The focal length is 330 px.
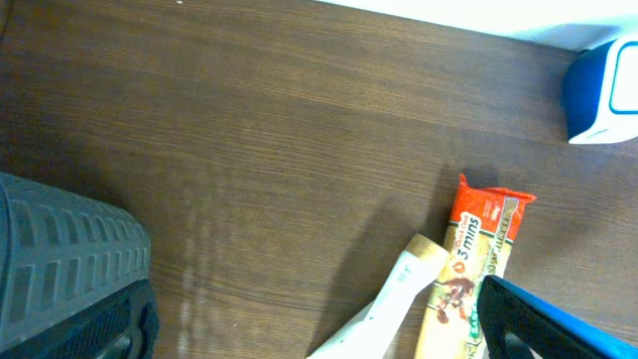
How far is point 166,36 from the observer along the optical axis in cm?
44.2

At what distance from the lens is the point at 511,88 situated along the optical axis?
471 millimetres

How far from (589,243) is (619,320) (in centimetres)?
10.6

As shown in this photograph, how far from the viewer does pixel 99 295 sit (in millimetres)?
273

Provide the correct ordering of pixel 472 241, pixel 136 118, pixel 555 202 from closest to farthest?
1. pixel 472 241
2. pixel 136 118
3. pixel 555 202

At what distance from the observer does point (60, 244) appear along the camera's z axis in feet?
0.736

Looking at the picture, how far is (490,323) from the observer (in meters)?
0.090

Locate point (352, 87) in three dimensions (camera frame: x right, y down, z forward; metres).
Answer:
(0.046, -0.127, 0.452)

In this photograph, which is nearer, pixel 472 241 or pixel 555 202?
pixel 472 241

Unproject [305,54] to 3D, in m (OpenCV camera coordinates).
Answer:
(-0.018, -0.173, 0.453)

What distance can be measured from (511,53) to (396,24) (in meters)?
0.177

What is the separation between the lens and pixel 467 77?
46.8cm

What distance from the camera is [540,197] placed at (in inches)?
17.81

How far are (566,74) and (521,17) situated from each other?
11.7cm

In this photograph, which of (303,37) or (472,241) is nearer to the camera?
(472,241)

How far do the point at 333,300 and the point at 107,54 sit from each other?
1.434 ft

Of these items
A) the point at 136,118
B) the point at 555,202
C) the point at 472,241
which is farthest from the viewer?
the point at 555,202

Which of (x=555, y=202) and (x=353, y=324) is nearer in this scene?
(x=353, y=324)

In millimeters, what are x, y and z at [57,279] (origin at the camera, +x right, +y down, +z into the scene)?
(-176, 68, 219)

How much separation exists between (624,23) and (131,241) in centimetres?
65.1

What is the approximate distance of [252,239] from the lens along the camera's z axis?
1.359 feet

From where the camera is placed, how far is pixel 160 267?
402 millimetres

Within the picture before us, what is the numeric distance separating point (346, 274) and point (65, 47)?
1.556 feet
